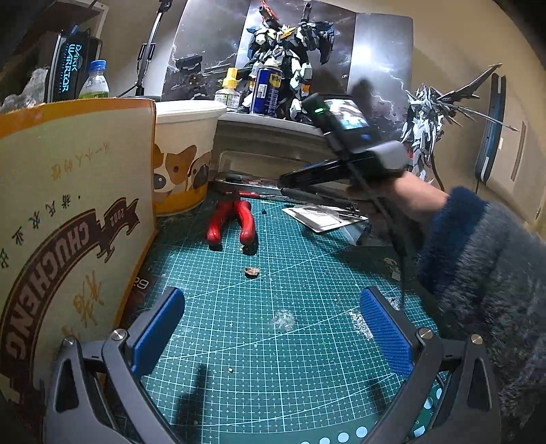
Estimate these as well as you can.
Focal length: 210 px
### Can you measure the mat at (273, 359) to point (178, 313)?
3.0 inches

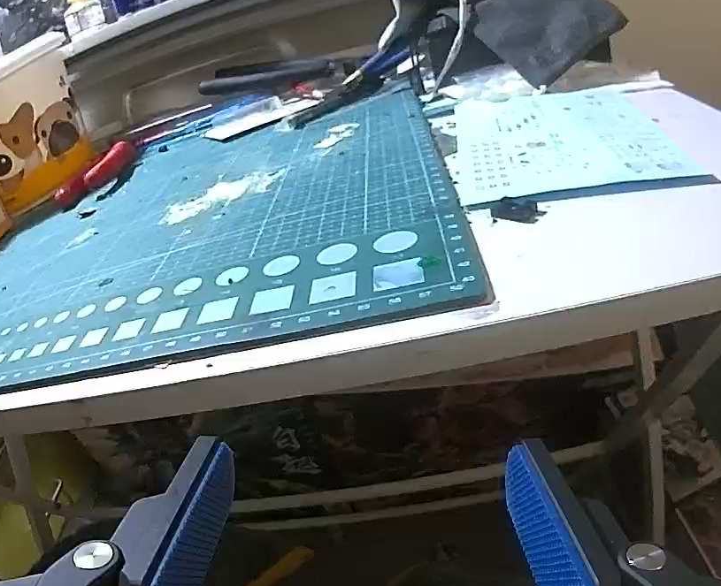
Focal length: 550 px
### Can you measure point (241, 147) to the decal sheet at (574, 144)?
9.9 inches

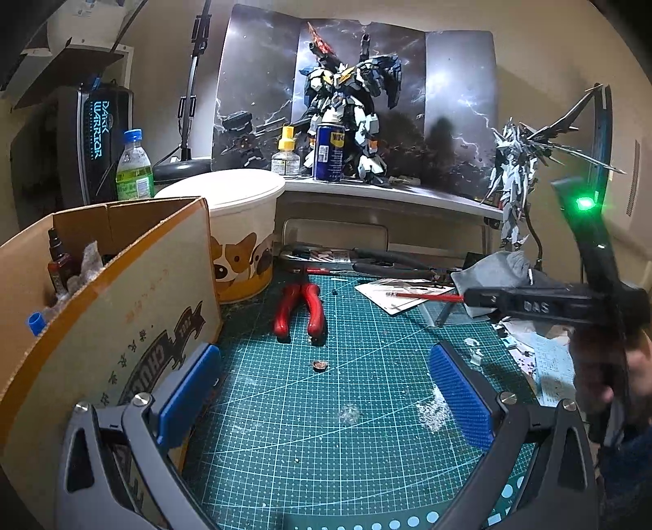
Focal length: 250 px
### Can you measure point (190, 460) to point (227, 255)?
8.3 inches

